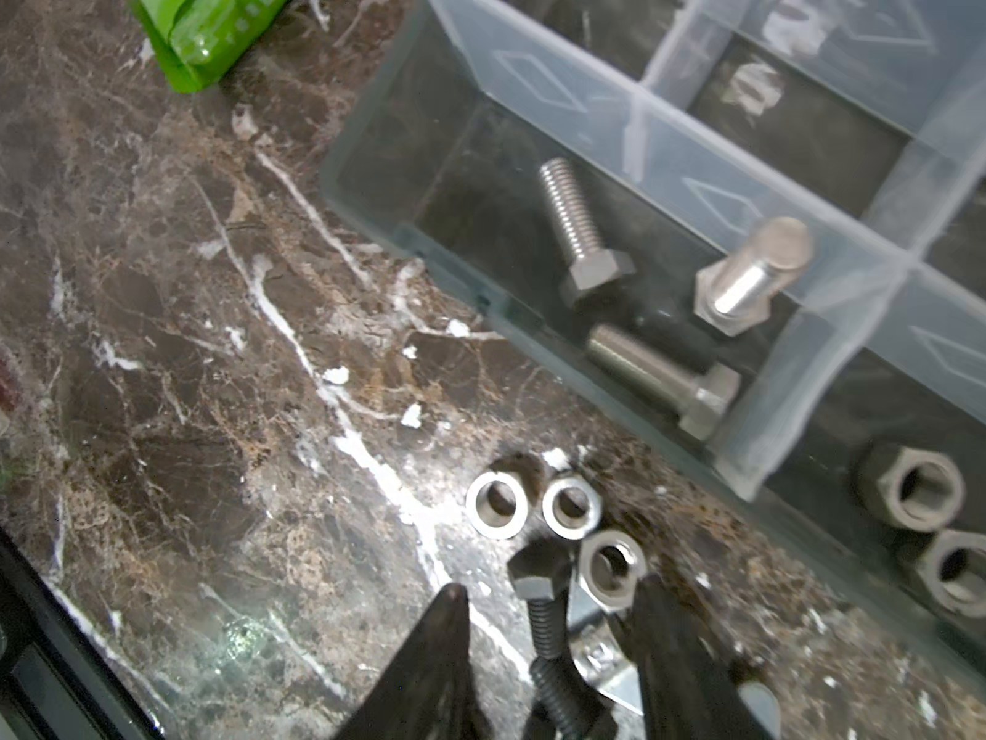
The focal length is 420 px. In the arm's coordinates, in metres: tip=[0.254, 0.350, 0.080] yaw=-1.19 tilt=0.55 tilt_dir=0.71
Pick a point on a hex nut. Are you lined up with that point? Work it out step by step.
Hex nut: pixel (570, 502)
Going straight down, the gripper lands at: (578, 522)
Offset right in the picture ≈ -0.004 m
Offset up in the picture ≈ 0.004 m
Picture right, in the arm's axes = (cos(yaw), sin(yaw)) = (cos(-1.19), sin(-1.19)) = (0.372, -0.928)
Picture up, in the arm's axes = (-sin(yaw), cos(yaw)) = (0.928, 0.372)
Move = offset right × picture right + offset up × picture up = -0.004 × (0.372, -0.928) + 0.004 × (0.928, 0.372) = (0.002, 0.005) m
Target = tip + move = (0.254, 0.350) + (0.002, 0.005) = (0.256, 0.355) m
Length of the move = √(0.002² + 0.005²) = 0.005 m
Lined up (within 0.02 m)? 0.005 < 0.02, so yes
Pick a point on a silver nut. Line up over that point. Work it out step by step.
Silver nut: pixel (911, 486)
Going straight down, the gripper lands at: (578, 522)
Offset right in the picture ≈ 0.111 m
Offset up in the picture ≈ 0.015 m
Picture right, in the arm's axes = (cos(yaw), sin(yaw)) = (cos(-1.19), sin(-1.19)) = (0.372, -0.928)
Picture up, in the arm's axes = (-sin(yaw), cos(yaw)) = (0.928, 0.372)
Move = offset right × picture right + offset up × picture up = 0.111 × (0.372, -0.928) + 0.015 × (0.928, 0.372) = (0.055, -0.097) m
Target = tip + move = (0.254, 0.350) + (0.055, -0.097) = (0.309, 0.253) m
Length of the move = √(0.055² + (-0.097)²) = 0.112 m
Lined up before the move (within 0.02 m)? 0.112 ≥ 0.02, so no
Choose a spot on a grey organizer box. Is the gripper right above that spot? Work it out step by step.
Grey organizer box: pixel (932, 127)
Going straight down, the gripper lands at: (578, 522)
Offset right in the picture ≈ 0.114 m
Offset up in the picture ≈ 0.123 m
Picture right, in the arm's axes = (cos(yaw), sin(yaw)) = (cos(-1.19), sin(-1.19)) = (0.372, -0.928)
Picture up, in the arm's axes = (-sin(yaw), cos(yaw)) = (0.928, 0.372)
Move = offset right × picture right + offset up × picture up = 0.114 × (0.372, -0.928) + 0.123 × (0.928, 0.372) = (0.157, -0.060) m
Target = tip + move = (0.254, 0.350) + (0.157, -0.060) = (0.411, 0.290) m
Length of the move = √(0.157² + (-0.060)²) = 0.168 m
Lined up (within 0.02 m)? 0.168 ≥ 0.02, so no
